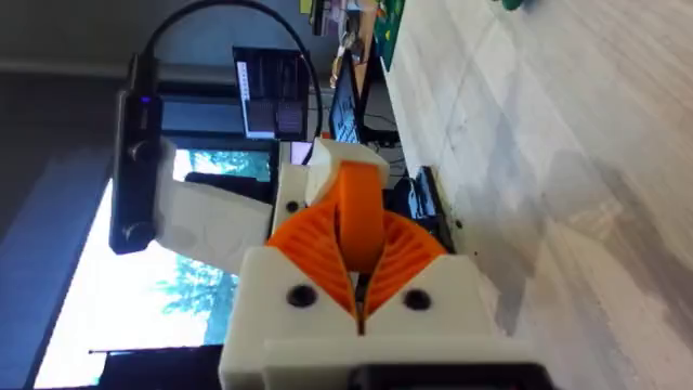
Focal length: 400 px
1. what's the real distance the spot at pixel <108, 41> to the spot at pixel <578, 18>
[1] 3718 millimetres
[2] 5797 millimetres
1
2. does the camera sit more than 50 millimetres from the spot at pixel <379, 315>
[1] No
[2] Yes
2
3. Along the viewing direction, how far away is the spot at pixel <108, 41>?
[1] 1563 millimetres
[2] 12722 millimetres
[3] 3144 millimetres
[4] 6325 millimetres
3
4. Give me the direct distance from the spot at pixel <30, 245> to the spot at pixel <379, 315>.
[1] 19279 millimetres
[2] 10415 millimetres
[3] 3040 millimetres
[4] 5627 millimetres
3
5. Roughly how far is the spot at pixel <452, 182> from the spot at pixel <108, 33> in the actual scene?
[1] 9549 millimetres
[2] 15671 millimetres
[3] 3545 millimetres
[4] 5818 millimetres
3
6. How far away does the spot at pixel <325, 293> sit from the point where this was shot?
[1] 70 millimetres
[2] 111 millimetres
2
